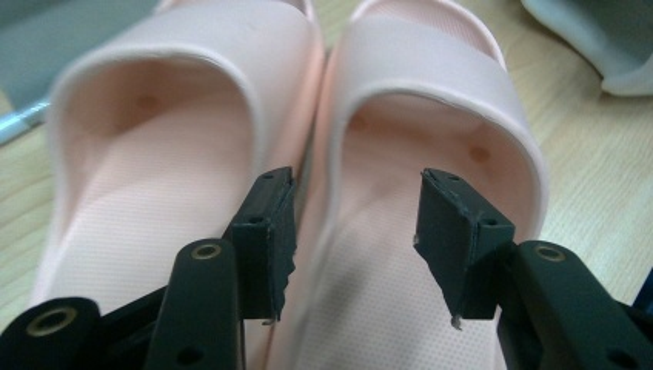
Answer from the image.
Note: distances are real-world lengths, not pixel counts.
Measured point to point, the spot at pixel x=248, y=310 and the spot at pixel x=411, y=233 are 11.0 centimeters apart.
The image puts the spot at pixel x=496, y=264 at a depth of 7.6 centimeters.
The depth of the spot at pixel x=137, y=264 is 15.6 centimeters.
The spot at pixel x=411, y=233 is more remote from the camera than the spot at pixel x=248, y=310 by 9.1 centimeters.
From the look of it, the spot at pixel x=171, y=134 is 18.3 centimeters from the camera.
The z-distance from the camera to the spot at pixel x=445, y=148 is 18.1 centimeters.
